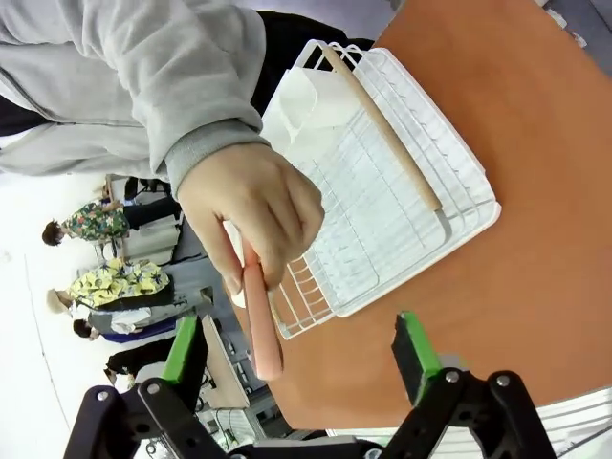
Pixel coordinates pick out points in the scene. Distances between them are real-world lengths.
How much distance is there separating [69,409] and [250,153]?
5.485 meters

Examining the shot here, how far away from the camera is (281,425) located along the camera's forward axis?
2006mm

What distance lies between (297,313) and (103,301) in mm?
1951

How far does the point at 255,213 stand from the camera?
0.259 meters

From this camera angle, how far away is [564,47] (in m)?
0.272

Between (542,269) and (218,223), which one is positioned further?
(542,269)

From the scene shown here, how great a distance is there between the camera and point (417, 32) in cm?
42.7

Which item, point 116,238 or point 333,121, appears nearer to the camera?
point 333,121

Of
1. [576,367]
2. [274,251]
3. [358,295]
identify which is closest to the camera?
[274,251]

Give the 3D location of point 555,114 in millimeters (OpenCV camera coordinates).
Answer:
(287, -141, 309)

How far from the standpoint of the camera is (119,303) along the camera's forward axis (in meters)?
2.312

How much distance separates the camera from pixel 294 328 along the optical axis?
91.3 cm

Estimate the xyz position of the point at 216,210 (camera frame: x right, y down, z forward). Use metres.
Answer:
(-0.072, -0.020, 0.272)

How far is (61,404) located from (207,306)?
2.791 metres

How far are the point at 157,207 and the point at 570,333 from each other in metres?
4.046

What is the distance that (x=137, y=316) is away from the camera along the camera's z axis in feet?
13.186

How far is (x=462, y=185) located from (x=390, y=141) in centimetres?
14.1

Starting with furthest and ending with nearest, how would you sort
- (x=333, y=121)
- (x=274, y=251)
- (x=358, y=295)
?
(x=358, y=295), (x=333, y=121), (x=274, y=251)

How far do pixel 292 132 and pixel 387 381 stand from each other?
19.77 inches

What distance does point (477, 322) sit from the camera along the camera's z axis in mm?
454

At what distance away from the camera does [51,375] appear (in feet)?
12.495

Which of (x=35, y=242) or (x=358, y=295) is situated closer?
(x=358, y=295)

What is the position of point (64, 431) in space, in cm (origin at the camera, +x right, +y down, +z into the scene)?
(-347.1, 280.8, 349.4)
